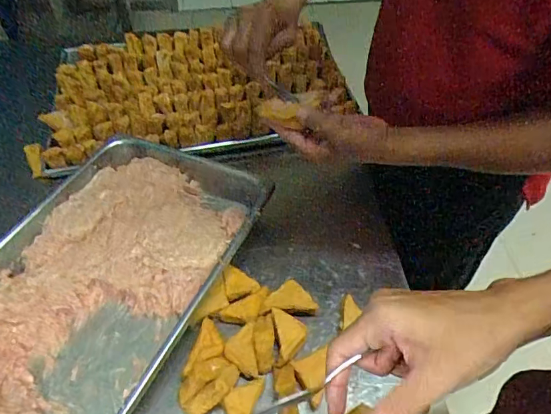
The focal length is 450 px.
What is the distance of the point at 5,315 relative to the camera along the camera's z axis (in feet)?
2.084

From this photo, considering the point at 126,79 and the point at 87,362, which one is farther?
the point at 126,79

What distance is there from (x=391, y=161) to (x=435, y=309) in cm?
31.3

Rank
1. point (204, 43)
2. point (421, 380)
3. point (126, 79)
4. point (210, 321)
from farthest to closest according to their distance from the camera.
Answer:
point (204, 43) > point (126, 79) > point (210, 321) > point (421, 380)

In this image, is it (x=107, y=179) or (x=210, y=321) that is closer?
(x=210, y=321)

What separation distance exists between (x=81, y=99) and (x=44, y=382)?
0.612 meters

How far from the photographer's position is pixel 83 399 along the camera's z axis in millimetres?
582

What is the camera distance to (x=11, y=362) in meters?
0.604

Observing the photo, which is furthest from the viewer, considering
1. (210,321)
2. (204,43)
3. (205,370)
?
(204,43)

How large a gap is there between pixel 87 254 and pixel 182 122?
35.2 centimetres

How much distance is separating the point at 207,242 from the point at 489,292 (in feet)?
1.436

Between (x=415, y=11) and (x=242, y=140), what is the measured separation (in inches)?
16.39

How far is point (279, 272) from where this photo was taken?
2.362ft

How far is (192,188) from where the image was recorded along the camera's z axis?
0.830 metres

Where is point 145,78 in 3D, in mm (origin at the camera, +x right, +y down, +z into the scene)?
(-298, -295, 1039)

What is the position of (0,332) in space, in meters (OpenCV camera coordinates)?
(-0.377, 0.172, 0.620)

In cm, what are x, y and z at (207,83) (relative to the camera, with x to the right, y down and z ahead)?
(-15.7, -28.5, 104.1)

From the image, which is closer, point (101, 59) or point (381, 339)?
point (381, 339)

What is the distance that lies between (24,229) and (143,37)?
62.9 centimetres

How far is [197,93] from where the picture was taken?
0.969m

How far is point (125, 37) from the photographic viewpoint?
1115mm

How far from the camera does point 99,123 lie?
933 millimetres

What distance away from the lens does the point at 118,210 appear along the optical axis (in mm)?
754
